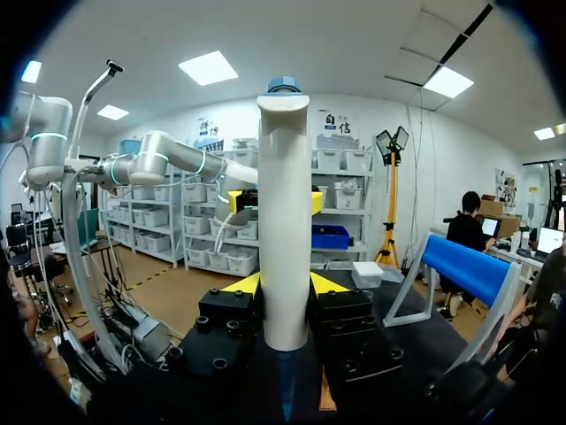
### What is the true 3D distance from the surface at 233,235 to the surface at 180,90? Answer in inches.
91.9 in

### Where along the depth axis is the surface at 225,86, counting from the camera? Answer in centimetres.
217.6 cm

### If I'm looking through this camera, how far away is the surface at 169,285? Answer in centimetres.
175.7 cm

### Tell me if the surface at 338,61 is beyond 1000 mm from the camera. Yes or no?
yes

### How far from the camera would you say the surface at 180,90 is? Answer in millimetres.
2093 mm

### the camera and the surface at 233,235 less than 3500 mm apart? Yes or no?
yes

